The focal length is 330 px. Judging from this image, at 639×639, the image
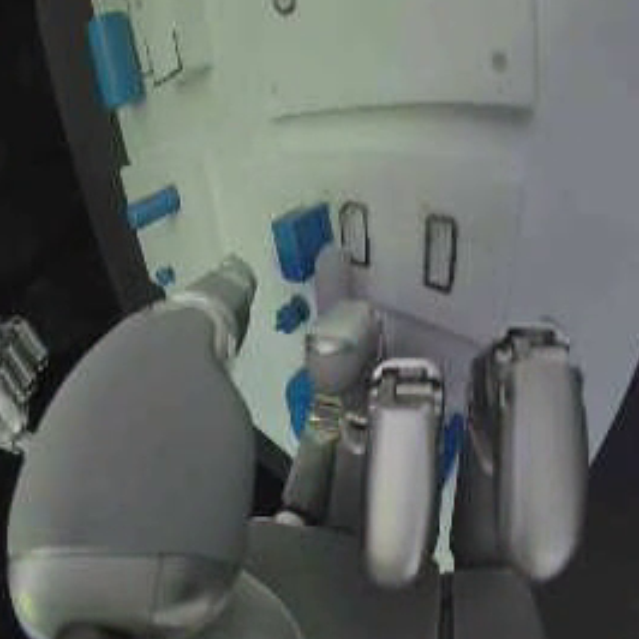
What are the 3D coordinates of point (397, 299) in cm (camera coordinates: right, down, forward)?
(3.2, -0.7, 13.5)

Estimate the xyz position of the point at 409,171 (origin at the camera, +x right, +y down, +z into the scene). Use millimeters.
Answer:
(33, -42, 113)

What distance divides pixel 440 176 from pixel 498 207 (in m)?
0.02

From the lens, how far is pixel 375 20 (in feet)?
0.31

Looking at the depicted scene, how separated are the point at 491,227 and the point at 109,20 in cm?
25.6

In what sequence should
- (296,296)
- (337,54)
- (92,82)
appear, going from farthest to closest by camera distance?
(92,82), (296,296), (337,54)

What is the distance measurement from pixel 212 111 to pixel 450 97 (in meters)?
0.13

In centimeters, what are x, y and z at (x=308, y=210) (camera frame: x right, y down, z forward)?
(-0.4, -3.6, 13.2)

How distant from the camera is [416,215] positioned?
11.6 cm

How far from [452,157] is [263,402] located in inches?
8.26

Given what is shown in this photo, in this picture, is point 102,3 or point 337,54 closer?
point 337,54

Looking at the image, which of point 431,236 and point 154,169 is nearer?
point 431,236

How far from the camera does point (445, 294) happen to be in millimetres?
120

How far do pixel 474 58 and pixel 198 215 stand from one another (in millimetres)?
179

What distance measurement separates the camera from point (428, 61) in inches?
3.59

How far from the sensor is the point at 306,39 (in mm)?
113

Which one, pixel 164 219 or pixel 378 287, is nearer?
pixel 378 287

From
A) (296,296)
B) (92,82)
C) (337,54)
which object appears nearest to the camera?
(337,54)

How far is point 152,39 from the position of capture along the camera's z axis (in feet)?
0.49

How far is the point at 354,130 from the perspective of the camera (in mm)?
122

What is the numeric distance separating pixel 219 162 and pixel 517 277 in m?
0.16

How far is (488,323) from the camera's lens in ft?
0.37

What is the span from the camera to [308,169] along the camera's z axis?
141 mm
